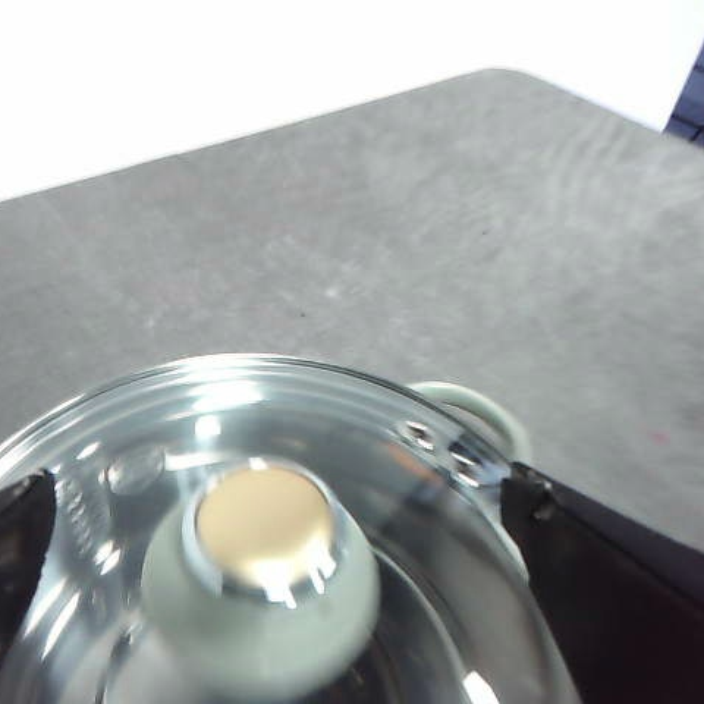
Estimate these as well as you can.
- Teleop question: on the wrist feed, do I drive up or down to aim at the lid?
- down
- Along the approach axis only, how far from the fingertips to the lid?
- about 0.039 metres
